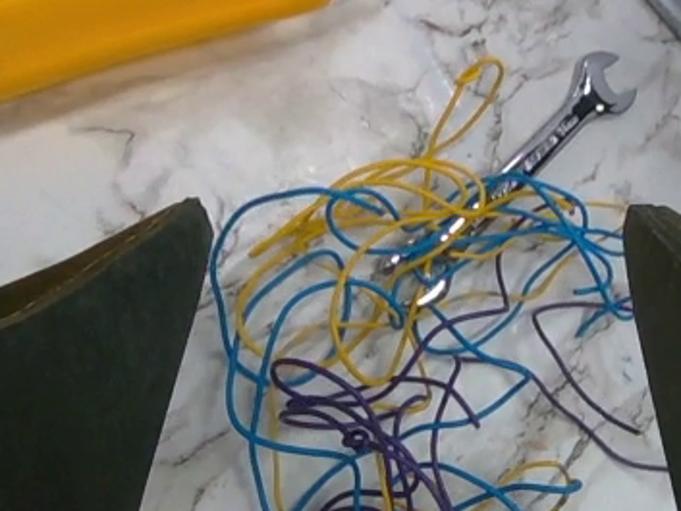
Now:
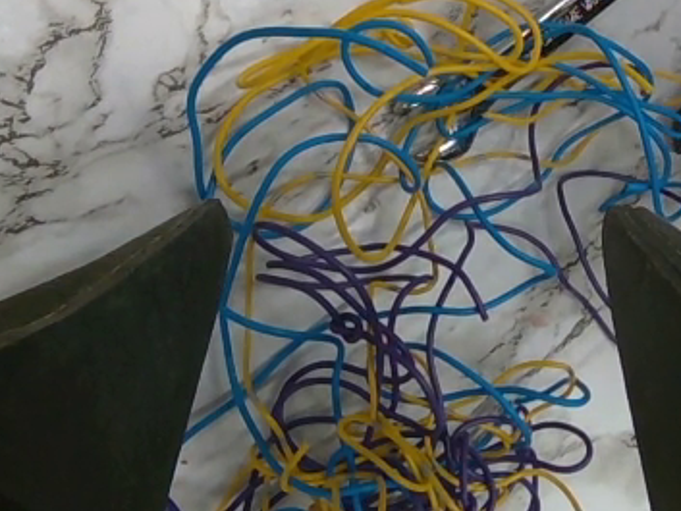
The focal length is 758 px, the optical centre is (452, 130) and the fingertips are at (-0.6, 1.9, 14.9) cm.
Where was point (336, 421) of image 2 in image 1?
out of view
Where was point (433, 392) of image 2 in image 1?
[443, 503]
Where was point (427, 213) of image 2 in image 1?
[417, 348]
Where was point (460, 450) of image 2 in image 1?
out of view
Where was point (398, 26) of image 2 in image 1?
[370, 192]
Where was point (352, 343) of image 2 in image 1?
[363, 455]
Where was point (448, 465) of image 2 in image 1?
out of view
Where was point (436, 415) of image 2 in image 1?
out of view
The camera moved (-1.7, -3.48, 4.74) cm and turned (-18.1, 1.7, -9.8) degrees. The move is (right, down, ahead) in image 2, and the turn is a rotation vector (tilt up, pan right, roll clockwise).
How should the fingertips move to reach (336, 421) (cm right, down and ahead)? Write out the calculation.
Match in image 1: out of view, so can't triangulate
Depth by eye ~ 18.9 cm
Right of the camera = (x - centre x) * depth / focal length = (336 - 452) * 18.9 / 758 = -2.9 cm
Down from the camera = (y - centre y) * depth / focal length = (421 - 130) * 18.9 / 758 = 7.3 cm
From the fingertips = (right, down, depth) - fingertips = (-2.9, 7.3, 18.9) - (-0.6, 1.9, 14.9) = (-2.3, 5.4, 4.0) cm
If I closed now, would that point be between the fingertips? no
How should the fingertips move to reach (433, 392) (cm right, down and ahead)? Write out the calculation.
Match in image 1: (443, 503)
Lens distortion: small
Corrected for the turn = (443, 503) rotated by (18.1, -1.7, 9.8) degrees = (384, 231)
Parallax in y = 231 - 392 = -161 px
Pixels from centre = 231 - 130 = 101 px
Depth = (focal length * move down - pixels from centre * move ahead) / parallax = (758 * (-3.48) - 101 * 4.74) / (-161) = (-2637.84 - 478.74) / (-161) = -3116.58 / (-161) = 19.4 cm
Right of the camera = (x - centre x) * depth / focal length = (433 - 452) * 19.4 / 758 = -0.5 cm
Down from the camera = (y - centre y) * depth / focal length = (392 - 130) * 19.4 / 758 = 6.7 cm
From the fingertips = (right, down, depth) - fingertips = (-0.5, 6.7, 19.4) - (-0.6, 1.9, 14.9) = (0.1, 4.8, 4.5) cm
If I closed now, would that point be between the fingertips? no
